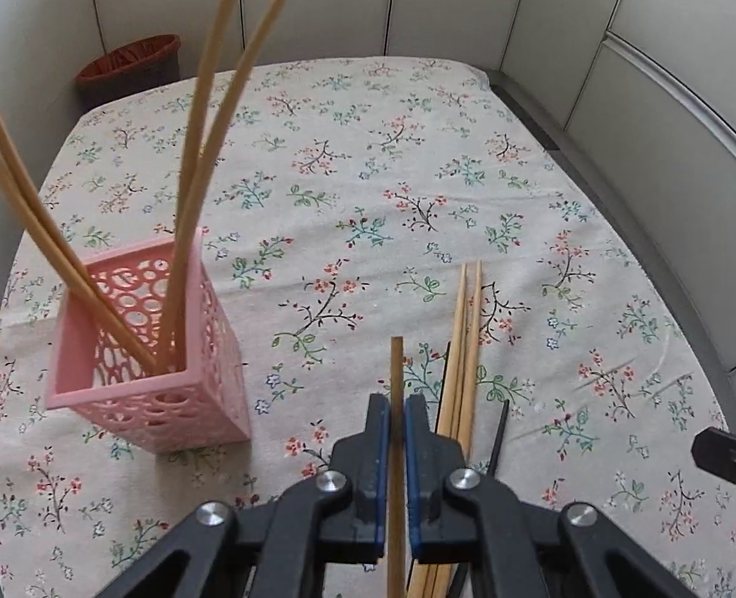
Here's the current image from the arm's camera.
The point at (x=433, y=205) has a depth from the camera of 313 mm.
The point at (x=524, y=123) sits 995 mm from the camera.
The range from the camera to the point at (x=490, y=128) is 389 mm.
Between the point at (x=657, y=212) and the point at (x=179, y=510), the more distant from the lens is the point at (x=657, y=212).
